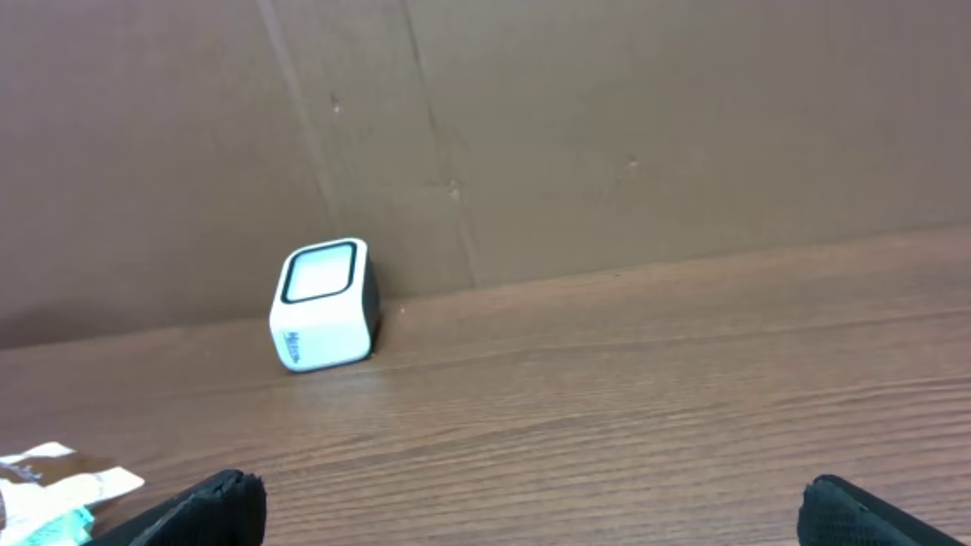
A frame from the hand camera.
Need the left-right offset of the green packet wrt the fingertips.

left: 287 mm

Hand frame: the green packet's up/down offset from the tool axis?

down: 201 mm

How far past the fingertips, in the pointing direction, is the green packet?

173 mm

